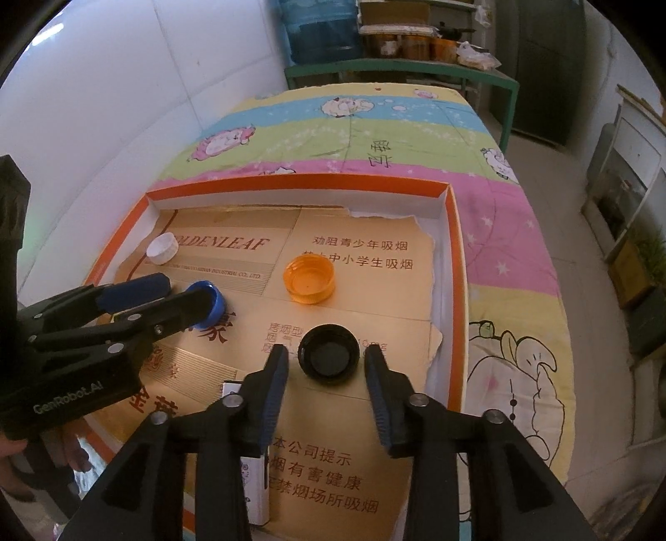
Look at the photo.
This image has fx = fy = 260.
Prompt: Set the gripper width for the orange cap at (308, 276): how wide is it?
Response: 30mm

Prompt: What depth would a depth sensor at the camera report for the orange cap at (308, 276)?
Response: 152mm

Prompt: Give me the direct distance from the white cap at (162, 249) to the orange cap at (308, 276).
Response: 139mm

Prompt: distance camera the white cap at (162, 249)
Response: 188mm

